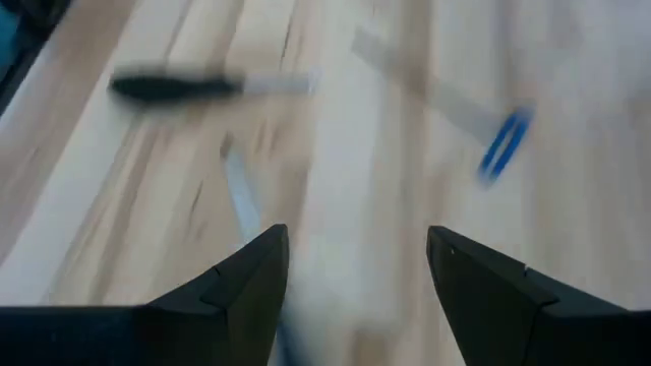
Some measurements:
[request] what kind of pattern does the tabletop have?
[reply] light and brown wood grain streaks
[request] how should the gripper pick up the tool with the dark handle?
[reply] grip it across the dark handle
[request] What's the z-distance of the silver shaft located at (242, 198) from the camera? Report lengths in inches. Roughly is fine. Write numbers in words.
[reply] nine inches
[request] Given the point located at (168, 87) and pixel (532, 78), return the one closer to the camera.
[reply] the point located at (168, 87)
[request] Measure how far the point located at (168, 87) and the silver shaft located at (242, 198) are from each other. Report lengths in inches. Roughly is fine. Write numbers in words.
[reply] four inches
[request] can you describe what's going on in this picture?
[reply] a black two-finger gripper is open over a wooden surface with a few tool-like things lying on it. there's one with a dark handle and a pale shaft, another with a thin silvery shaft running down between the fingers, and something with a blue end off to the right. the whole view is pretty blurry.
